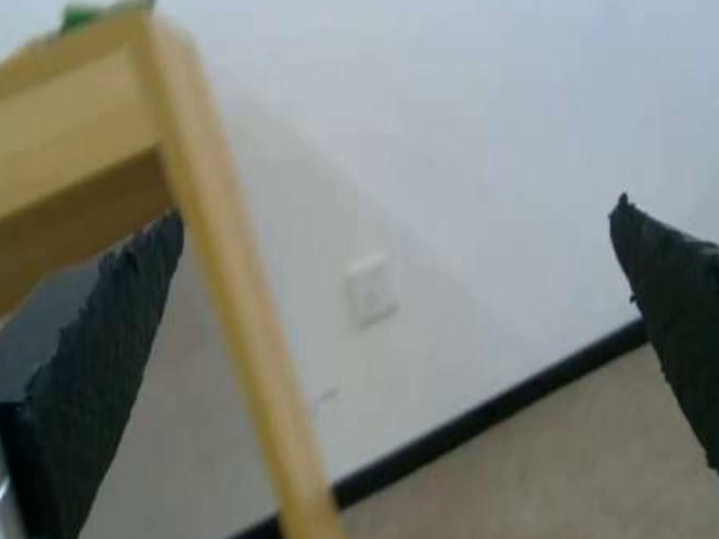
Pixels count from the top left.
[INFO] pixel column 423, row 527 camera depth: 41.8 in
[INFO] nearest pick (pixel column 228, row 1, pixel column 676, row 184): Pixel column 228, row 1
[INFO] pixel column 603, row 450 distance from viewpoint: 40.8 in
